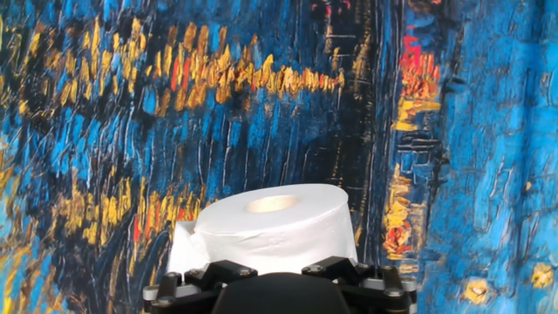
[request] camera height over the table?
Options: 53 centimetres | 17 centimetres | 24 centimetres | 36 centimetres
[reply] 36 centimetres
